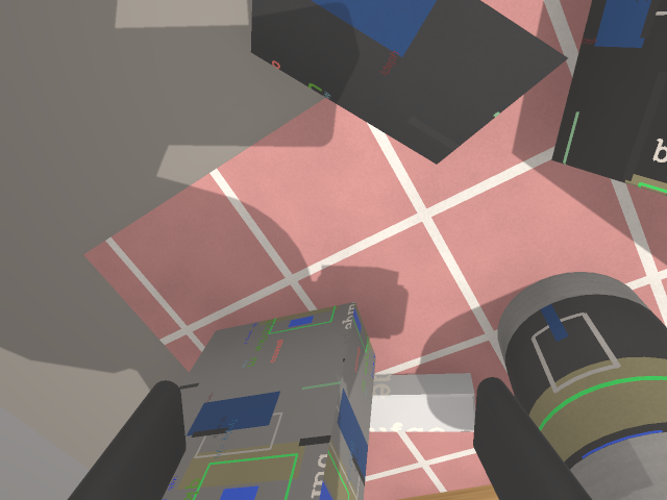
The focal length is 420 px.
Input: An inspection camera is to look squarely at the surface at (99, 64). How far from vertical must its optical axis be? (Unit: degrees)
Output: About 0 degrees.
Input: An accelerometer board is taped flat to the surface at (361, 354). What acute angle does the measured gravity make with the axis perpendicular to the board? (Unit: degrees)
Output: About 90 degrees.
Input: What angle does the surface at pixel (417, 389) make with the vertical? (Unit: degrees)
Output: About 1 degree.
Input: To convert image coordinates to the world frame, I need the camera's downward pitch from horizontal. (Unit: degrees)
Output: About 62 degrees.
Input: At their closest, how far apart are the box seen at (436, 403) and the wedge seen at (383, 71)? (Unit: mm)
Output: About 90 mm.
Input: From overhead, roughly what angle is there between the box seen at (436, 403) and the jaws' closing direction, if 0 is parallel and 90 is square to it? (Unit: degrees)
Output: About 10 degrees.
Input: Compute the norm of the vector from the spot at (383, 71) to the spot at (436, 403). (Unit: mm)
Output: About 127 mm.
